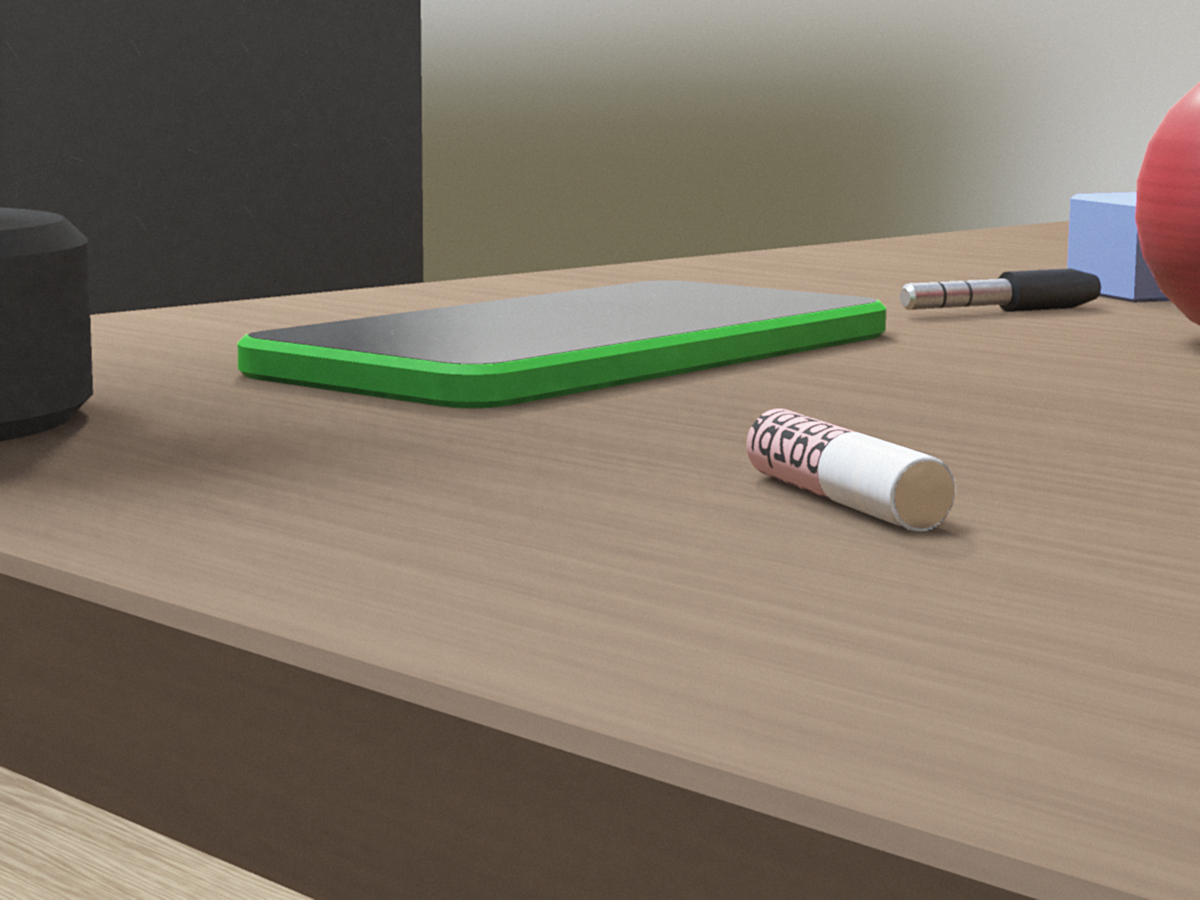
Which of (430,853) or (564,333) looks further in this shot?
(564,333)

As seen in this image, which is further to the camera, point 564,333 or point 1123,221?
point 1123,221

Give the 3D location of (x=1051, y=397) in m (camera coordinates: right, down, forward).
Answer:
(0.085, -0.010, 0.433)

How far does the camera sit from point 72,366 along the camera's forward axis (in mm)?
391

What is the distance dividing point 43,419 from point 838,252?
376mm

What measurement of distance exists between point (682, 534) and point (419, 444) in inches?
3.14

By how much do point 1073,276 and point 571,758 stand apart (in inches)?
14.59

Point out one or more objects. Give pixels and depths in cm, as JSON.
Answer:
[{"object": "phone", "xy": [556, 342], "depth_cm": 44.4}, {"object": "battery", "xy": [852, 469], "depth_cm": 32.2}]

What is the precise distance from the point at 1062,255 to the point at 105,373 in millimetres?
354

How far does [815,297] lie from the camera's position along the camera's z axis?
1.712 feet

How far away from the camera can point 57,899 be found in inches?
71.45

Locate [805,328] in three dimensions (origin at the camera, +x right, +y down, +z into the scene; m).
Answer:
(0.044, -0.026, 0.490)

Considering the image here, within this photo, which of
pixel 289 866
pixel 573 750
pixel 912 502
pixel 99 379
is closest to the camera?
pixel 573 750

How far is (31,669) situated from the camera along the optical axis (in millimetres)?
295

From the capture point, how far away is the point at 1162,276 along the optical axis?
19.42 inches

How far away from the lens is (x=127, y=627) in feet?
0.911

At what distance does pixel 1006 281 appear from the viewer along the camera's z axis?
1.842 feet

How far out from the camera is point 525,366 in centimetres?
42.0
